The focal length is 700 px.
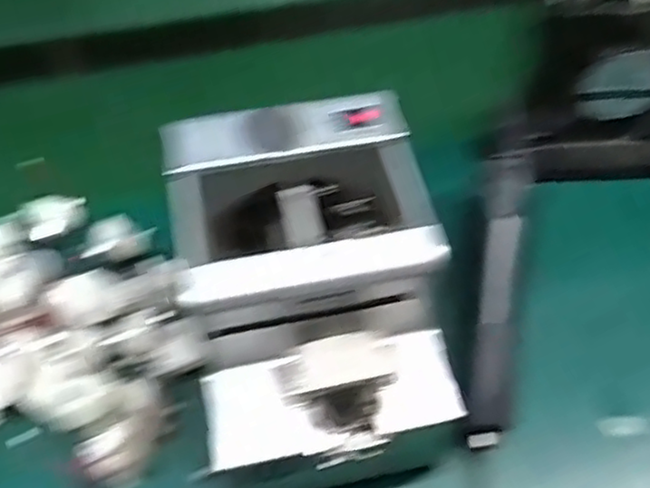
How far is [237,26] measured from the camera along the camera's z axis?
2.412ft

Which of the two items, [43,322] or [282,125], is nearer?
[282,125]

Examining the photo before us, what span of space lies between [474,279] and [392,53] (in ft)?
0.963

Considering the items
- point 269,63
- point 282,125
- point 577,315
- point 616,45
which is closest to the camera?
point 282,125

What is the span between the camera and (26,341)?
44.1cm

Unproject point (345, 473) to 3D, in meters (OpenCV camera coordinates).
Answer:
(0.013, 0.140, 0.425)

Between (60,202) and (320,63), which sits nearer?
(60,202)

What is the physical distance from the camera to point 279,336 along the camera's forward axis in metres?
0.382

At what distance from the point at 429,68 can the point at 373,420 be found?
14.75 inches

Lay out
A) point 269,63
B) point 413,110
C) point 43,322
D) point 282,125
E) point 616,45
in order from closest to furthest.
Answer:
point 282,125, point 43,322, point 616,45, point 413,110, point 269,63

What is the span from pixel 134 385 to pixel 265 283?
13.3cm

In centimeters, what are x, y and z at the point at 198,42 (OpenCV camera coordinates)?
(-13.4, -21.5, 75.0)

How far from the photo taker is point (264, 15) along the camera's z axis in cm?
72.2

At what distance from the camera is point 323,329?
385 mm

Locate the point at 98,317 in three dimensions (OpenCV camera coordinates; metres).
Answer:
(-0.142, 0.046, 0.445)

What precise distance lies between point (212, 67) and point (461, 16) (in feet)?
0.937

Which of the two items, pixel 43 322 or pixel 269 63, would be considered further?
pixel 269 63

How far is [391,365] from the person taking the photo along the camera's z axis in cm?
36.8

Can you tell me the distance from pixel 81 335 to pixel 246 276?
164 millimetres

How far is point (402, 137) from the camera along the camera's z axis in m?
0.380

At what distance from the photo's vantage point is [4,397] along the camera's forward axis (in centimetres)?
43.6

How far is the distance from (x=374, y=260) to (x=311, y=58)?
41.4cm

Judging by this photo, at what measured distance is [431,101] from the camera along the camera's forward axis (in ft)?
2.083
